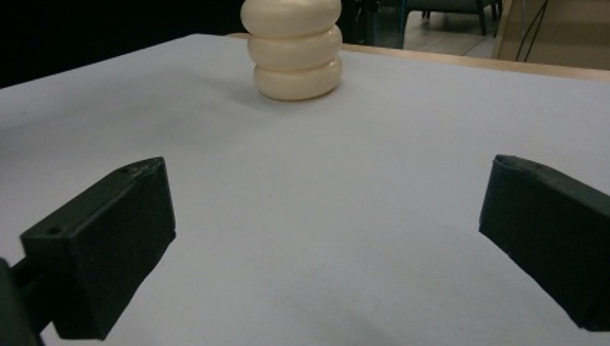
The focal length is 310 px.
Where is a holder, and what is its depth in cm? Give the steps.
Location: (295, 46)
Edge pixels: (248, 50), (340, 50)
Apparent size = 340 - 248 = 92 px
Actual size ≈ 9.6 cm
Depth = focal length · actual size / apparent size = 310 · 9.6 / 92 = 32.3 cm
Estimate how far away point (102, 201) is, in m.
0.065
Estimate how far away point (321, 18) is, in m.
0.296
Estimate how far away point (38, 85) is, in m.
0.486
